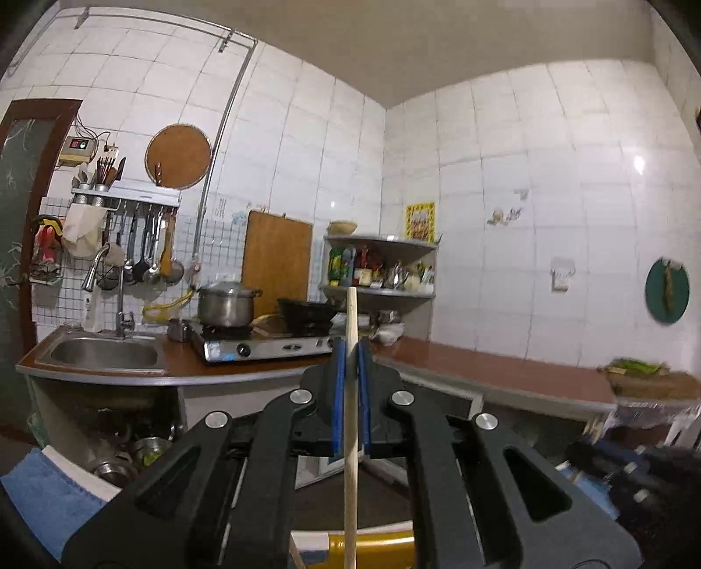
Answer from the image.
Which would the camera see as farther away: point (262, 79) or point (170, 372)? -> point (262, 79)
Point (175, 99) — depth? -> 99.3 centimetres
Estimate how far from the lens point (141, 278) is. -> 91.7 centimetres
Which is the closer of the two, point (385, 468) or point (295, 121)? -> point (385, 468)
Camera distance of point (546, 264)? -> 118.7 centimetres
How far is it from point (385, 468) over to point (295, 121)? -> 212.5 centimetres
